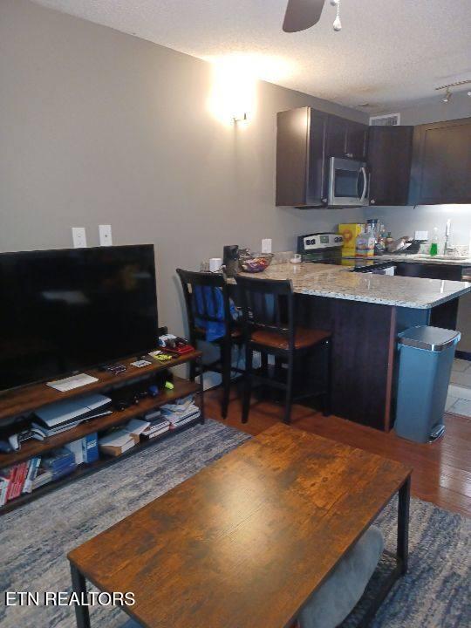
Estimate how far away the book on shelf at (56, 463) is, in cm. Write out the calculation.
Edge pixels: (43, 469), (73, 453)
Actual size ≈ 17.3 cm
Apparent size = √((73 - 43)² + (469 - 453)²) = 34 px
Focal length ≈ 430 px
Depth = focal length × actual size / apparent size = 430 × 17.3 / 34 = 218.8 cm
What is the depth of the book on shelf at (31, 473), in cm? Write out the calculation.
Edge pixels: (35, 457), (28, 492)
Actual size ≈ 16.8 cm
Apparent size = √((35 - 28)² + (492 - 457)²) = 36 px
Depth = focal length × actual size / apparent size = 430 × 16.8 / 36 = 200.7 cm
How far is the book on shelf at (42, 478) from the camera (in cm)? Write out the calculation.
Edge pixels: (31, 486), (52, 474)
Actual size ≈ 11.6 cm
Apparent size = √((52 - 31)² + (486 - 474)²) = 24 px
Depth = focal length × actual size / apparent size = 430 × 11.6 / 24 = 207.8 cm
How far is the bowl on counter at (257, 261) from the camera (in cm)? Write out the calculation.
Edge pixels: (238, 261), (270, 263)
Actual size ≈ 25.6 cm
Apparent size = √((270 - 238)² + (263 - 261)²) = 32 px
Depth = focal length × actual size / apparent size = 430 × 25.6 / 32 = 344.0 cm
